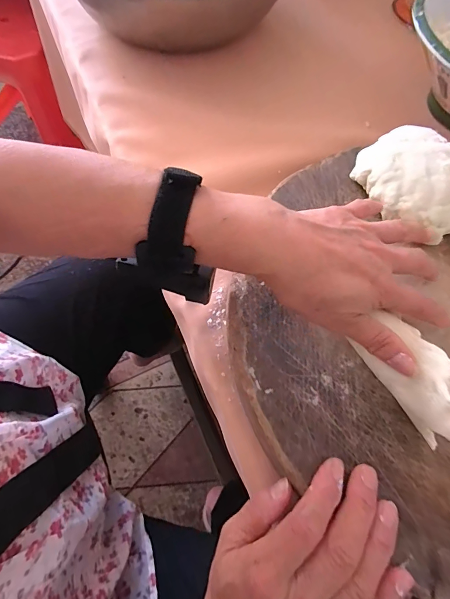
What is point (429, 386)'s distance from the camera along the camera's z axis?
0.230 meters

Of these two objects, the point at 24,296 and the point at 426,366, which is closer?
the point at 426,366

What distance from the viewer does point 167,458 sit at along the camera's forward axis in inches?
36.18

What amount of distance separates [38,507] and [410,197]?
0.356m

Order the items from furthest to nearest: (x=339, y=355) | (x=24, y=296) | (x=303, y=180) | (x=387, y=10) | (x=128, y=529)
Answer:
(x=387, y=10)
(x=24, y=296)
(x=128, y=529)
(x=303, y=180)
(x=339, y=355)

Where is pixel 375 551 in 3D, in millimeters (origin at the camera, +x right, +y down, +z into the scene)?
(82, 138, 224)

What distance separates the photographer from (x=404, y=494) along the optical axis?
0.249m

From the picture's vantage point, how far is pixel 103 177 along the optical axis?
18.4cm

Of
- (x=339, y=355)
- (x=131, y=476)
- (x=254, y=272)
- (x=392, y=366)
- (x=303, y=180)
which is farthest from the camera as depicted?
(x=131, y=476)

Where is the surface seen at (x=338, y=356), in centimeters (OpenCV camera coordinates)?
(8.1, 3.9, 27.0)

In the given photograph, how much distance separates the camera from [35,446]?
0.928 feet

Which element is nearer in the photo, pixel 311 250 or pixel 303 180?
pixel 311 250

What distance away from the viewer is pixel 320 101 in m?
0.543

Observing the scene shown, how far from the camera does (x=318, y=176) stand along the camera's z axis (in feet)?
1.071

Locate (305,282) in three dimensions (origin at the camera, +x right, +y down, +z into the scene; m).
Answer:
(0.047, -0.012, 0.216)

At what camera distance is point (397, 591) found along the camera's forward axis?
0.735 ft

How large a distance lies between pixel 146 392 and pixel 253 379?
2.497ft

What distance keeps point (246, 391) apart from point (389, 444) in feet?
0.320

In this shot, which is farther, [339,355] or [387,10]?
[387,10]

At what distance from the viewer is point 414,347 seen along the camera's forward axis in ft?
0.785

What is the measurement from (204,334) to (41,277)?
24.0 centimetres

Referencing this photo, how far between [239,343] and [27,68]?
2.919ft

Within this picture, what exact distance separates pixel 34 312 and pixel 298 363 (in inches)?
12.58
